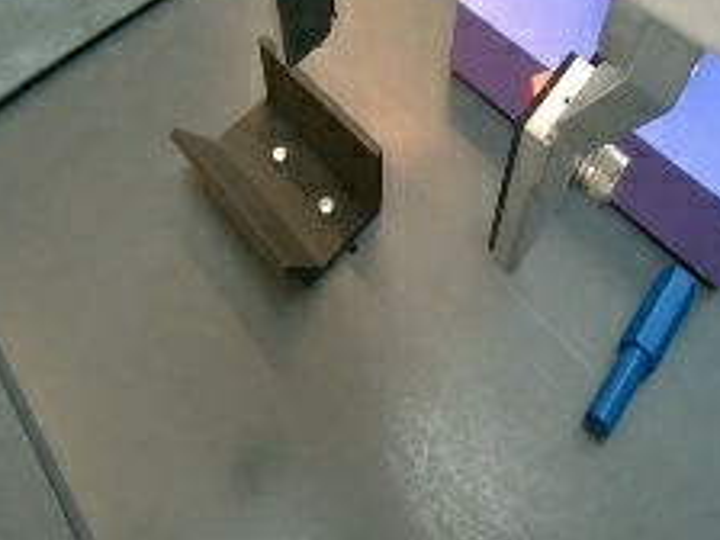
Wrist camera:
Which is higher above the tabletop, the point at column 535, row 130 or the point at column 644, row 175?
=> the point at column 535, row 130
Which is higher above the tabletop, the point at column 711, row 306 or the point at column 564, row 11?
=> the point at column 564, row 11
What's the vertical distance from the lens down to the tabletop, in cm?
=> 28.7 cm
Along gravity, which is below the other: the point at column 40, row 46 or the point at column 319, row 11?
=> the point at column 40, row 46
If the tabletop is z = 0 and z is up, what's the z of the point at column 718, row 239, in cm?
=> 3.3 cm
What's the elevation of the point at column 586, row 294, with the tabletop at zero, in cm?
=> 0.0 cm
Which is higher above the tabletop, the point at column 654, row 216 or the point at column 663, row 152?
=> the point at column 663, row 152
